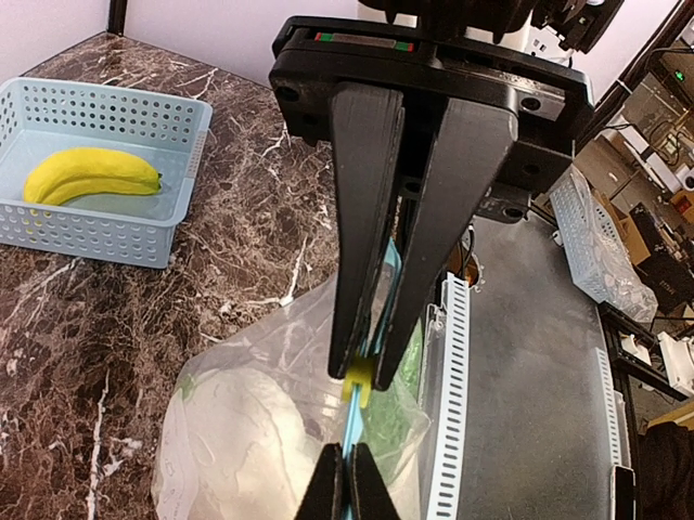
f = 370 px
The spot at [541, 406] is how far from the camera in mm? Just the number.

443

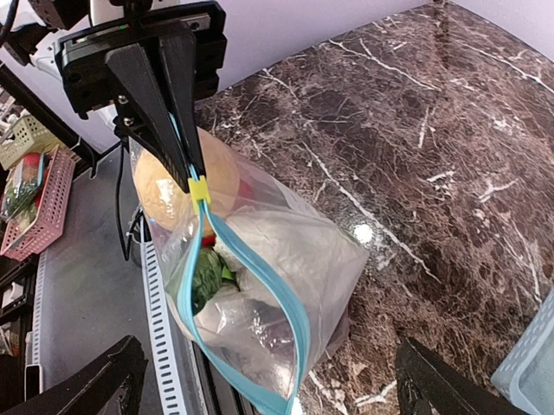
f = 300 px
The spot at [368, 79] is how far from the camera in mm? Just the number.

466

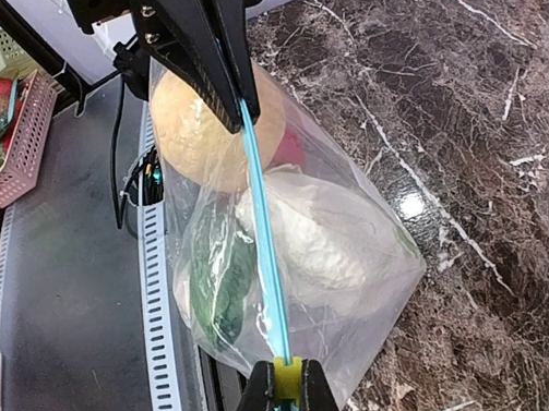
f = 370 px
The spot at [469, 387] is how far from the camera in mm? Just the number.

255

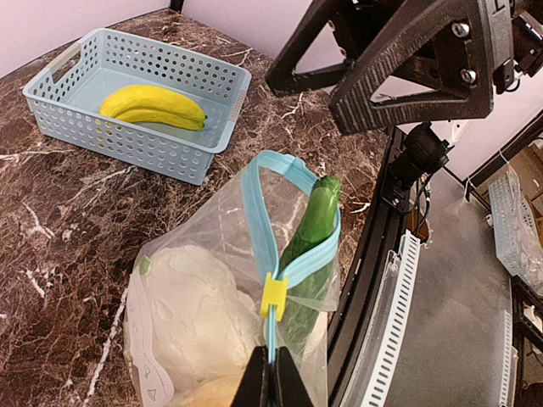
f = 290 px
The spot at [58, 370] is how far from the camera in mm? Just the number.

211

